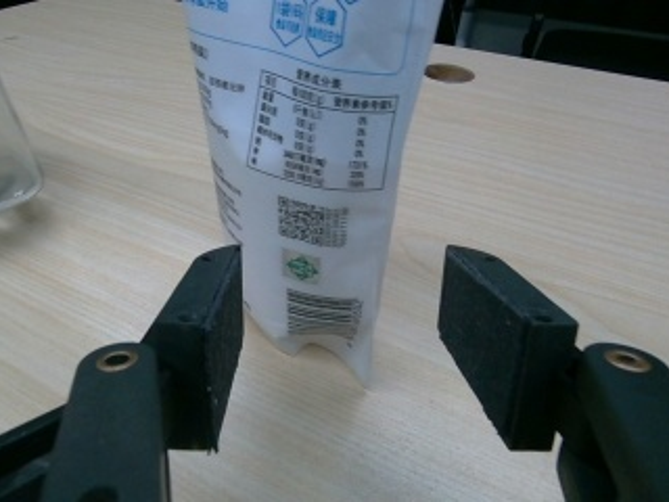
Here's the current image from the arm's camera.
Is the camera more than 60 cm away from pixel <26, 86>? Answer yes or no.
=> no
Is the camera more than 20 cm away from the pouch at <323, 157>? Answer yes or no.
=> no
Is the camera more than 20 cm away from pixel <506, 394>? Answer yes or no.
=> no
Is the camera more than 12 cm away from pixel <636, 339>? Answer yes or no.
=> yes
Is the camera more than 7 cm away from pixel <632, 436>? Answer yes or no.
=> no
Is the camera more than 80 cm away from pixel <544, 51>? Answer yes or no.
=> yes
